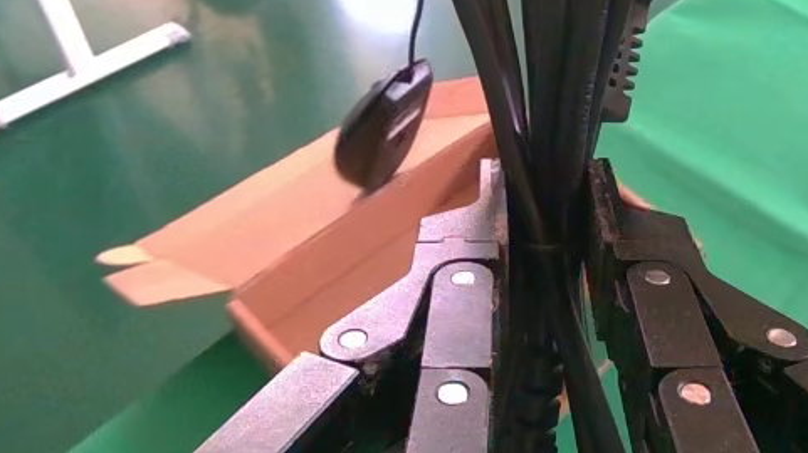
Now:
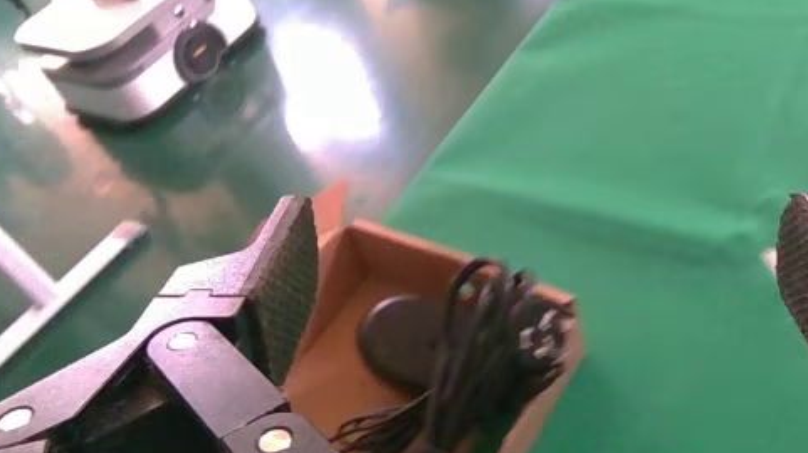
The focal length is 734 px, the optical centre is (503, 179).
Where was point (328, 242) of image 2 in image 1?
[484, 124]
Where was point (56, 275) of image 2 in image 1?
[94, 50]
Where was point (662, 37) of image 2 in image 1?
[805, 47]
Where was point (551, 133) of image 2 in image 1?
[687, 97]
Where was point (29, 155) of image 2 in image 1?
out of view
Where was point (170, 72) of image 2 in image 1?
out of view
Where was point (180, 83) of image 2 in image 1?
out of view
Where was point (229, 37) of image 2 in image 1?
out of view
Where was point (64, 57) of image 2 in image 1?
out of view
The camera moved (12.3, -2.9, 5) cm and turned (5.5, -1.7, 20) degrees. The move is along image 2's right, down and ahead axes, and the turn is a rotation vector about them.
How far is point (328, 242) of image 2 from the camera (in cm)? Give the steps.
In image 1: (484, 124)
Lens distortion: small
Without the rotation = (484, 124) rotated by (-5.5, 1.7, -20) degrees = (500, 199)
Parallax in x = 500 - 328 = 172 px
Pixels from centre = 500 - 503 = -3 px
Depth = (focal length * move right - pixels from centre * move ahead) / parallax = (734 * 12.3 - (-3) * 5) / 172 = (9028.2 - (-15)) / 172 = 9043.2 / 172 = 52.6 cm
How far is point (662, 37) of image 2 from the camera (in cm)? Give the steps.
In image 1: (805, 47)
Lens distortion: small
Without the rotation = (805, 47) rotated by (-5.5, 1.7, -20) degrees = (773, 18)
Parallax in x = 773 - 662 = 111 px
Pixels from centre = 773 - 503 = 270 px
Depth = (focal length * move right - pixels from centre * move ahead) / parallax = (734 * 12.3 - 270 * 5) / 111 = (9028.2 - 1350) / 111 = 7678.2 / 111 = 69.2 cm
